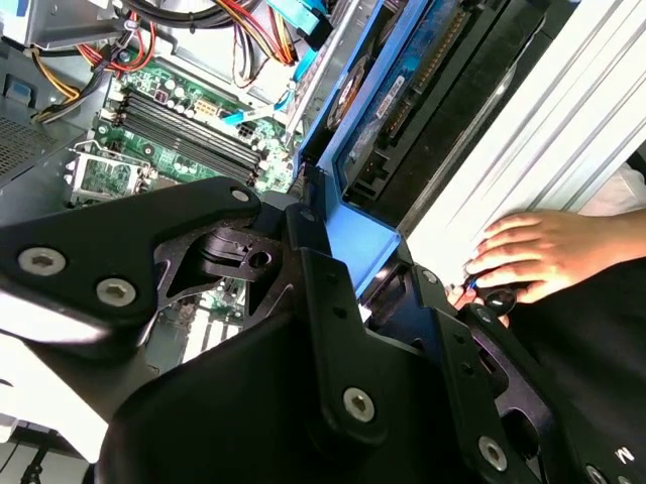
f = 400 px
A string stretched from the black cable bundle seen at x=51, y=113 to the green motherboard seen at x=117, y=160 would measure 64mm.
